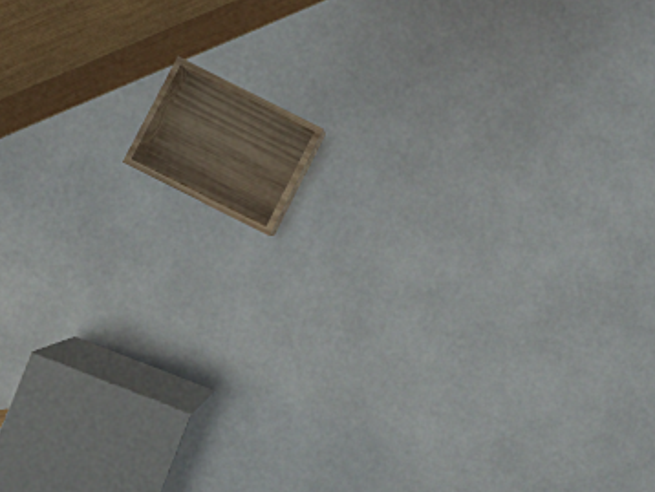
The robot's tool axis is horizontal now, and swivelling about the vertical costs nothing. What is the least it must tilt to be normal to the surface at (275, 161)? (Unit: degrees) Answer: 90 degrees
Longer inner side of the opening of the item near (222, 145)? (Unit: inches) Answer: 5 inches
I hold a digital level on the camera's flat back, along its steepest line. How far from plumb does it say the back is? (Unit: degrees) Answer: 87 degrees
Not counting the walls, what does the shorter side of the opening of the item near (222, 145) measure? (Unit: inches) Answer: 3 inches
